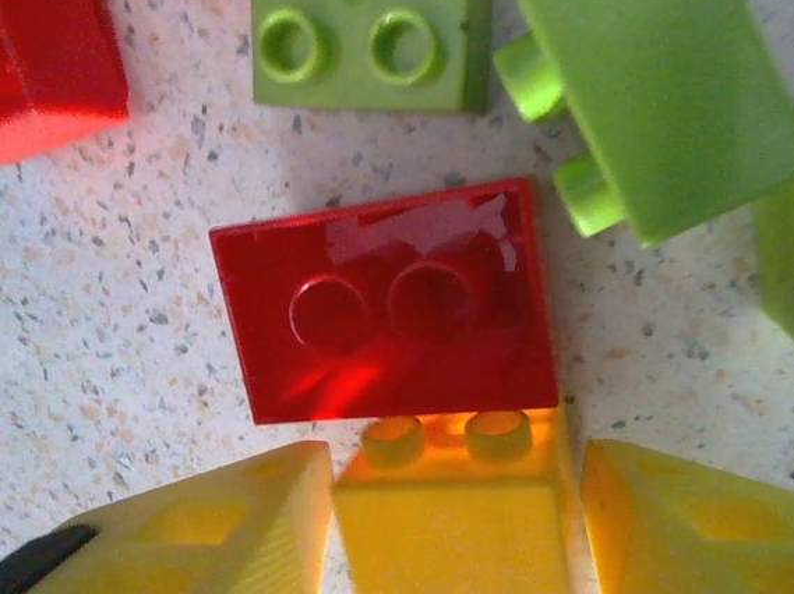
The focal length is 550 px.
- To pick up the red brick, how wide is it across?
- 3.1 centimeters.
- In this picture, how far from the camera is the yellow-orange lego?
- 7.2 centimeters.
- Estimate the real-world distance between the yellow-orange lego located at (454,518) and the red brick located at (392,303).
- 3.0 centimeters.
